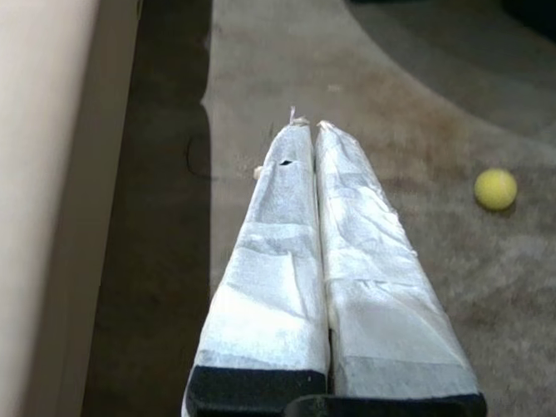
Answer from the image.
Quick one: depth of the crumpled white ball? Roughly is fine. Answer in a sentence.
I can't see the crumpled white ball here.
